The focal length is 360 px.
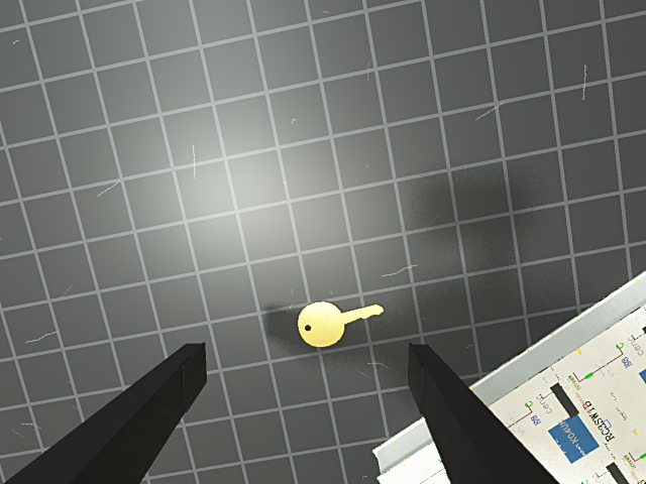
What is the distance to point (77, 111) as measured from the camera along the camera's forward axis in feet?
0.675

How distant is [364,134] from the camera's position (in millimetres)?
204

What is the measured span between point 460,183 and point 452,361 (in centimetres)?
10.7

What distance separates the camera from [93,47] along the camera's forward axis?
20.2cm

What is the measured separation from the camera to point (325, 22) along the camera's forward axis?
0.198 metres

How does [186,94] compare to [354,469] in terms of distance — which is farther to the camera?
[354,469]

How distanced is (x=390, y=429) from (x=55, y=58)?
0.960 ft

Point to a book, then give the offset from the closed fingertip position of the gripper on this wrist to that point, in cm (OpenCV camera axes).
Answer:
(560, 401), offset (13.5, 3.6, 4.5)

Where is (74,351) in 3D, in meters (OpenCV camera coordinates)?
(-0.153, 0.068, 0.222)

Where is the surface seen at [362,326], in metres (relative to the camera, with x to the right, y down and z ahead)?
(0.024, 0.051, 0.216)

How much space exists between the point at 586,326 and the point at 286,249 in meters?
0.176

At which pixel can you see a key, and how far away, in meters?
[329, 322], 0.213 meters

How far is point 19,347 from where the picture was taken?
0.730 feet

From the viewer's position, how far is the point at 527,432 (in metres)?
0.197

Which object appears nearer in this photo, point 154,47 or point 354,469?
point 154,47

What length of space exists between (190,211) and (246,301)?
0.063 m

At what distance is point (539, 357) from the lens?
0.205 m

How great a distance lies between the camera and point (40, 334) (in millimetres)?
221
